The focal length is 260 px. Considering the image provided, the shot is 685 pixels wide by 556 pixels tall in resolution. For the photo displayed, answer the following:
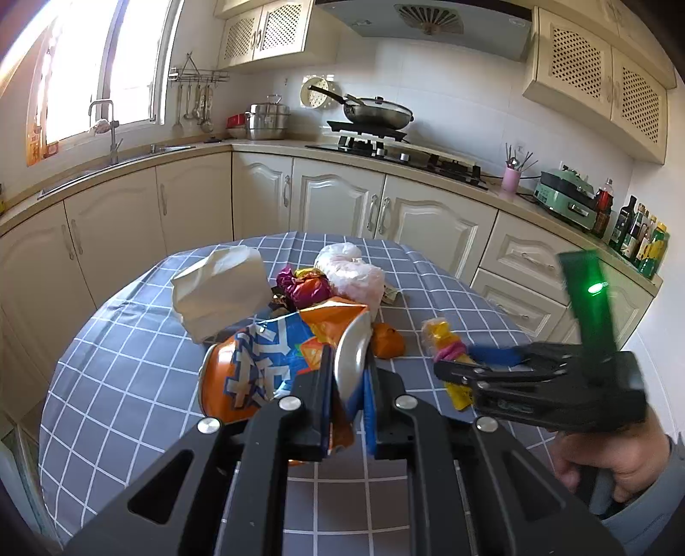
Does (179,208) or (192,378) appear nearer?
(192,378)

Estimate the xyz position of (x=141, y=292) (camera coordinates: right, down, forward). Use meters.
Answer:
(-0.257, 0.008, 0.260)

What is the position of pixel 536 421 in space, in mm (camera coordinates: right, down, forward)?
(109, 77, 106)

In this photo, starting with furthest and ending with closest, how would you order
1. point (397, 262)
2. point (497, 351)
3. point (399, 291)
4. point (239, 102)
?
point (239, 102) → point (397, 262) → point (399, 291) → point (497, 351)

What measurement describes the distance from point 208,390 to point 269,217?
3.971 ft

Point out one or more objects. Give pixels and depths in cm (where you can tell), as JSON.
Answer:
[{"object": "pan", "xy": [377, 113], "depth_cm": 96.4}, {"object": "magenta wrapper", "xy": [299, 286], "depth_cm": 24.0}, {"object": "white paper bag", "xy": [218, 291], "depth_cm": 19.7}, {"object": "sink", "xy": [91, 172]}]

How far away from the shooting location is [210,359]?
0.385 ft

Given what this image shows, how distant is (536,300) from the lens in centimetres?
78.7

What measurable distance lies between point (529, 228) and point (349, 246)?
28.53 inches

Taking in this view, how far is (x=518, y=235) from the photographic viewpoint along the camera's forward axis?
73.1cm

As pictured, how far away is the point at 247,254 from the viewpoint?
213mm

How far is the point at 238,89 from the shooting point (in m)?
1.41

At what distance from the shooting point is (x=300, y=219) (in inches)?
44.54

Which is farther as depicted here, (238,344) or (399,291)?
(399,291)

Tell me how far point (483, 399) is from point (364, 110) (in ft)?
3.82

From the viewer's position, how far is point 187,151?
0.90 meters

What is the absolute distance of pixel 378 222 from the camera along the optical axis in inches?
38.06

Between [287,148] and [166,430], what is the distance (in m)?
1.10
